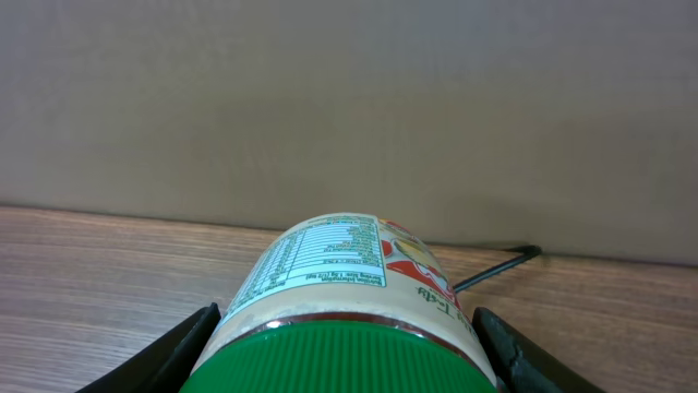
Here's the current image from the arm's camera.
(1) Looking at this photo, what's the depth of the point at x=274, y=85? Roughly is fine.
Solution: 194 millimetres
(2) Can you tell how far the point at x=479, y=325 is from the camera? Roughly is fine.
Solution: 86 millimetres
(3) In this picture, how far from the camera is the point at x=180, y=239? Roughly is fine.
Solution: 322 millimetres
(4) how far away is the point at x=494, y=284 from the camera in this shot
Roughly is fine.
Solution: 258 millimetres
